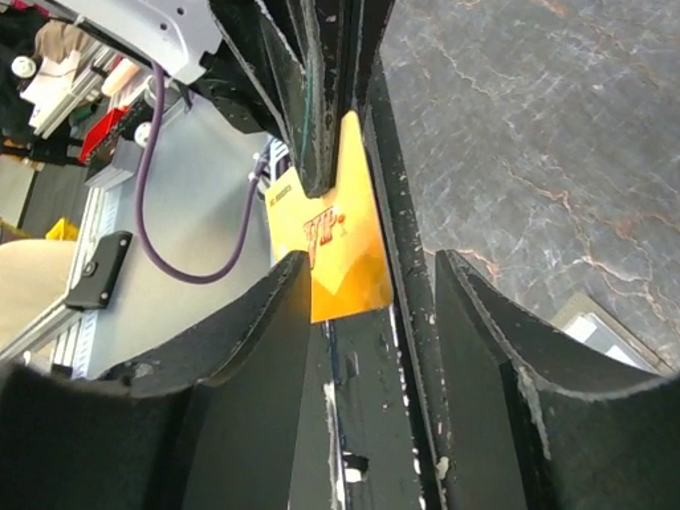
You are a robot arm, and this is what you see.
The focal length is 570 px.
- Work out how far left or right the orange-yellow credit card located at (328, 225) is from the claw. Reply in plain English.
- The left/right gap between the gripper fingers and the orange-yellow credit card located at (328, 225) measures 0.5 in to the left.
- Report the depth value at the orange-yellow credit card located at (328, 225). Reply in plain English.
- The scene depth at the orange-yellow credit card located at (328, 225) is 6.8 in.
